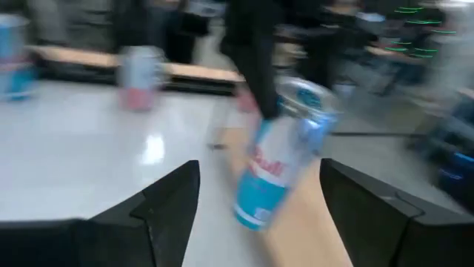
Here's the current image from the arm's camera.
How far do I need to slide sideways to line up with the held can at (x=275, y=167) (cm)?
1.9 cm to the right
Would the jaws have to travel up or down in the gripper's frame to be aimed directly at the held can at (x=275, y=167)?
down
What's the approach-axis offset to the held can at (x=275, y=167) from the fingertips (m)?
0.064 m
